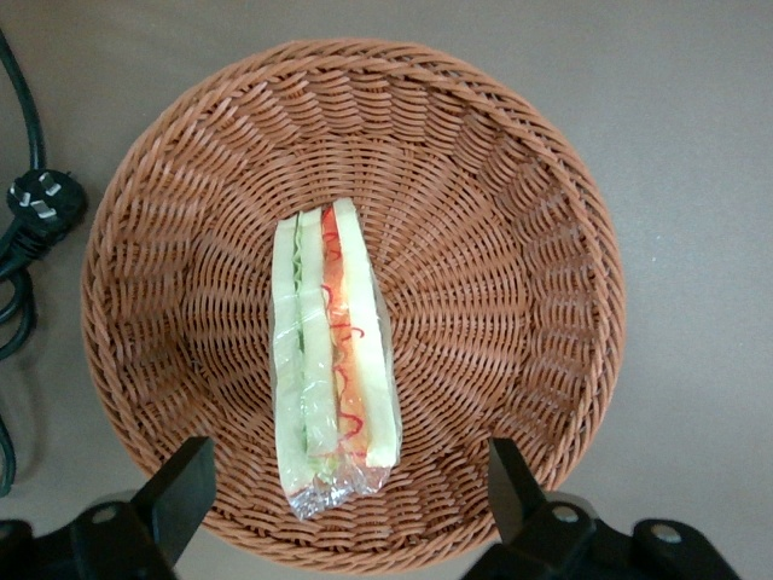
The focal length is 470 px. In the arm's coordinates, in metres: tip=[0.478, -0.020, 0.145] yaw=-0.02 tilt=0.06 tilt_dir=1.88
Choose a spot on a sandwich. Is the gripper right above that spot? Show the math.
Sandwich: at (332, 351)
Spot straight below the gripper: (361, 413)
Error right in the picture ≈ -0.014 m
Error up in the picture ≈ 0.023 m
Picture right, in the arm's axes = (cos(yaw), sin(yaw)) = (cos(-0.02), sin(-0.02)) = (1.000, -0.020)
Picture up, in the arm's axes = (-sin(yaw), cos(yaw)) = (0.020, 1.000)
Move = error right × picture right + error up × picture up = -0.014 × (1.000, -0.020) + 0.023 × (0.020, 1.000) = (-0.014, 0.023) m
Goal = tip + move = (0.478, -0.020) + (-0.014, 0.023) = (0.464, 0.003) m
Length of the move = √((-0.014)² + 0.023²) = 0.027 m
Lined up (within 0.02 m)? 0.027 ≥ 0.02, so no
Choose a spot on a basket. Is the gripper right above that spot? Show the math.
Basket: at (507, 279)
Spot straight below the gripper: (361, 413)
Error right in the picture ≈ 0.083 m
Error up in the picture ≈ 0.048 m
Picture right, in the arm's axes = (cos(yaw), sin(yaw)) = (cos(-0.02), sin(-0.02)) = (1.000, -0.020)
Picture up, in the arm's axes = (-sin(yaw), cos(yaw)) = (0.020, 1.000)
Move = error right × picture right + error up × picture up = 0.083 × (1.000, -0.020) + 0.048 × (0.020, 1.000) = (0.084, 0.046) m
Goal = tip + move = (0.478, -0.020) + (0.084, 0.046) = (0.562, 0.026) m
Length of the move = √(0.084² + 0.046²) = 0.096 m
Lined up (within 0.02 m)? 0.096 ≥ 0.02, so no
